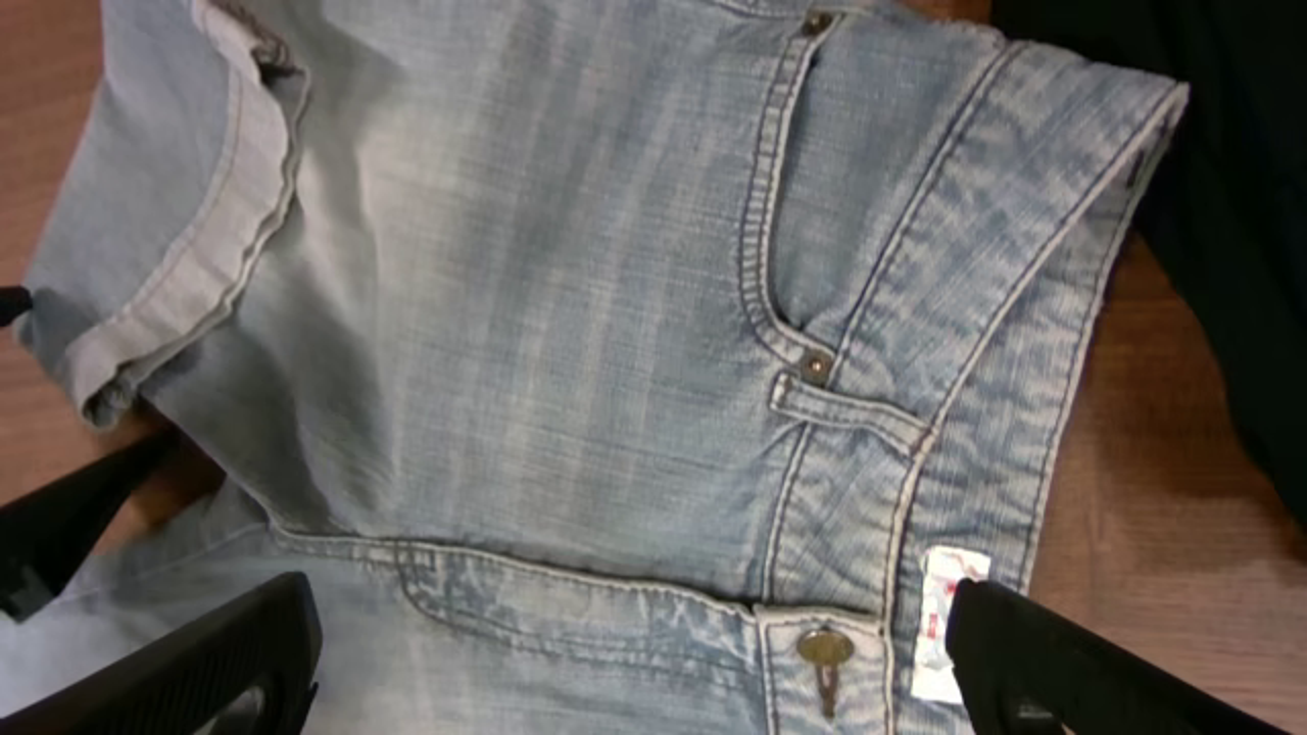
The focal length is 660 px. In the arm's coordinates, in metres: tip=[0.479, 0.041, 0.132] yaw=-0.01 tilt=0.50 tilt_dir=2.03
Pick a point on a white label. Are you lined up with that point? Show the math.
White label: at (950, 562)
Going straight down, the gripper lands at: (745, 470)
Error right in the image ~ 0.067 m
Error up in the image ~ -0.027 m
Image right, in the arm's axes = (cos(yaw), sin(yaw)) = (cos(-0.01), sin(-0.01)) = (1.000, -0.010)
Image up, in the arm's axes = (-sin(yaw), cos(yaw)) = (0.010, 1.000)
Move = error right * image right + error up * image up = 0.067 * (1.000, -0.010) + (-0.027) * (0.010, 1.000) = (0.067, -0.028) m
New position = tip + move = (0.479, 0.041) + (0.067, -0.028) = (0.546, 0.013) m
Length of the move = sqrt(0.067**2 + (-0.028)**2) = 0.073 m
Lined up (within 0.02 m)? 0.073 >= 0.02, so no
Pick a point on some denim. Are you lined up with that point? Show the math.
Denim: at (593, 286)
Going straight down, the gripper lands at: (745, 470)
Error right in the image ~ -0.057 m
Error up in the image ~ 0.065 m
Image right, in the arm's axes = (cos(yaw), sin(yaw)) = (cos(-0.01), sin(-0.01)) = (1.000, -0.010)
Image up, in the arm's axes = (-sin(yaw), cos(yaw)) = (0.010, 1.000)
Move = error right * image right + error up * image up = -0.057 * (1.000, -0.010) + 0.065 * (0.010, 1.000) = (-0.056, 0.066) m
New position = tip + move = (0.479, 0.041) + (-0.056, 0.066) = (0.423, 0.107) m
Length of the move = sqrt((-0.056)**2 + 0.066**2) = 0.087 m
Lined up (within 0.02 m)? 0.087 >= 0.02, so no
